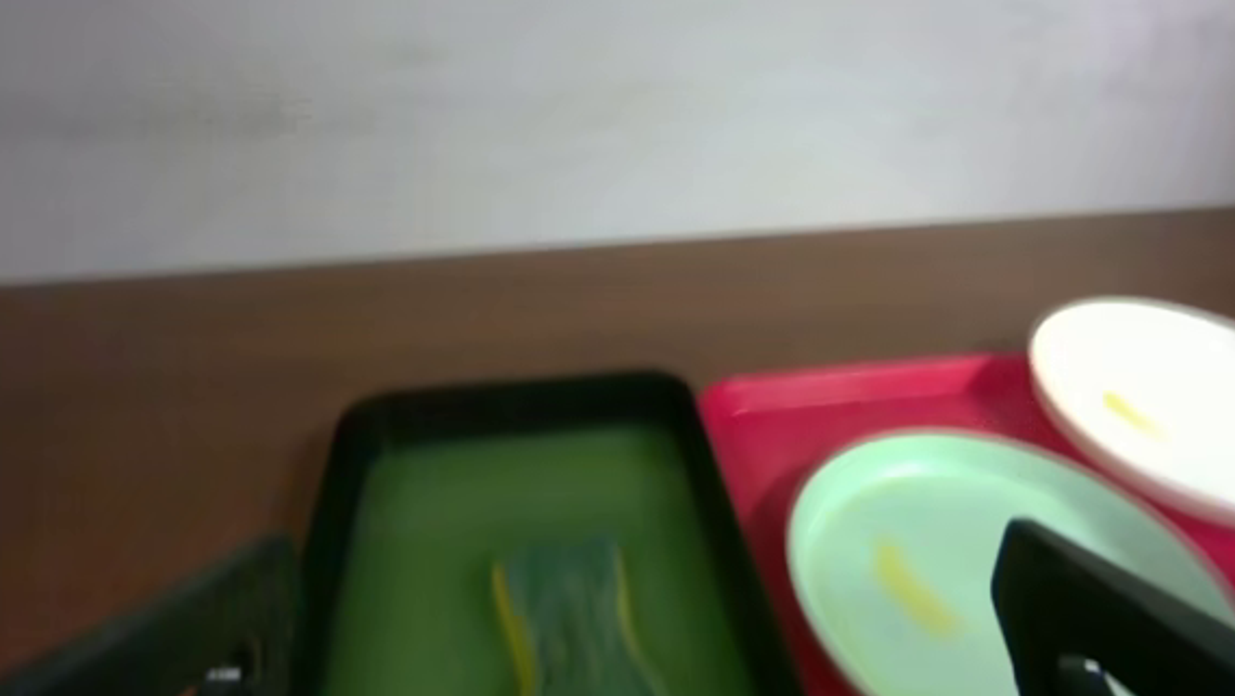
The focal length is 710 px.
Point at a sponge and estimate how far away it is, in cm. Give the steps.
Pixel: (557, 582)
Edge pixels: (511, 647), (629, 616)
Size in pixels = sqrt((629 - 511)**2 + (647 - 616)**2) = 122 px
True size ~ 4.8 cm
Depth = focal length * true size / size in pixels = 710 * 4.8 / 122 = 27.9 cm
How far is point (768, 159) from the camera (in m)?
0.65
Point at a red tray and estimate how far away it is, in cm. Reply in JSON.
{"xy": [789, 417], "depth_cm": 43.3}
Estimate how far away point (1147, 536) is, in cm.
33.6
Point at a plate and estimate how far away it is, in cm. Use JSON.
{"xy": [908, 504], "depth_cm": 36.8}
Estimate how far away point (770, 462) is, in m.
0.40
